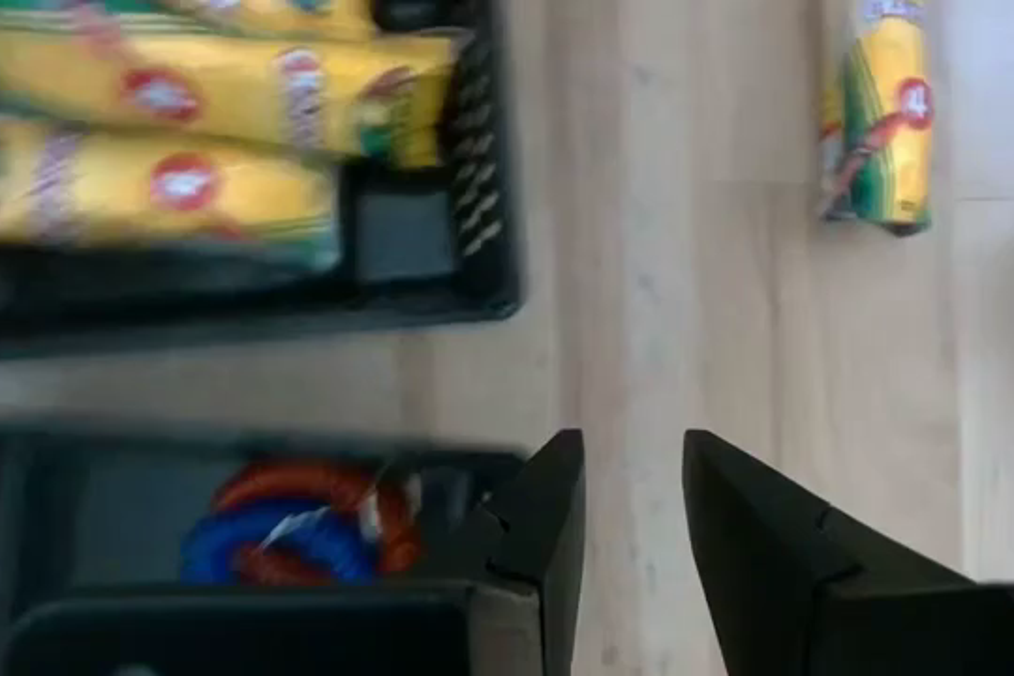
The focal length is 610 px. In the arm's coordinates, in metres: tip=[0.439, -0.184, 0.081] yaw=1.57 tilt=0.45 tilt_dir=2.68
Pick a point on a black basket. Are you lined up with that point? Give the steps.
Black basket: at (427, 271)
Where the gripper would land: (555, 419)
Offset right in the picture ≈ -0.039 m
Offset up in the picture ≈ 0.045 m
Picture right, in the arm's axes = (cos(yaw), sin(yaw)) = (cos(1.57), sin(1.57)) = (0.001, 1.000)
Picture up, in the arm's axes = (-sin(yaw), cos(yaw)) = (-1.000, 0.001)
Move = offset right · picture right + offset up · picture up = -0.039 · (0.001, 1.000) + 0.045 · (-1.000, 0.001) = (-0.045, -0.039) m
Target = tip + move = (0.439, -0.184) + (-0.045, -0.039) = (0.394, -0.223) m
Distance to move = √((-0.045)² + (-0.039)²) = 0.060 m
Lined up (within 0.02 m)? 0.060 ≥ 0.02, so no
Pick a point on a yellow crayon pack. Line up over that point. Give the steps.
Yellow crayon pack: at (109, 62)
Where the gripper would land: (555, 419)
Offset right in the picture ≈ -0.102 m
Offset up in the picture ≈ 0.079 m
Picture right, in the arm's axes = (cos(yaw), sin(yaw)) = (cos(1.57), sin(1.57)) = (0.001, 1.000)
Picture up, in the arm's axes = (-sin(yaw), cos(yaw)) = (-1.000, 0.001)
Move = offset right · picture right + offset up · picture up = -0.102 · (0.001, 1.000) + 0.079 · (-1.000, 0.001) = (-0.079, -0.102) m
Target = tip + move = (0.439, -0.184) + (-0.079, -0.102) = (0.360, -0.286) m
Distance to move = √((-0.079)² + (-0.102)²) = 0.129 m
Lined up already (within 0.02 m)? 0.129 ≥ 0.02, so no
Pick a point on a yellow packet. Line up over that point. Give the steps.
Yellow packet: at (72, 188)
Where the gripper would land: (555, 419)
Offset right in the picture ≈ -0.120 m
Offset up in the picture ≈ 0.058 m
Picture right, in the arm's axes = (cos(yaw), sin(yaw)) = (cos(1.57), sin(1.57)) = (0.001, 1.000)
Picture up, in the arm's axes = (-sin(yaw), cos(yaw)) = (-1.000, 0.001)
Move = offset right · picture right + offset up · picture up = -0.120 · (0.001, 1.000) + 0.058 · (-1.000, 0.001) = (-0.058, -0.120) m
Target = tip + move = (0.439, -0.184) + (-0.058, -0.120) = (0.381, -0.304) m
Distance to move = √((-0.058)² + (-0.120)²) = 0.133 m
Lined up already (within 0.02 m)? 0.133 ≥ 0.02, so no
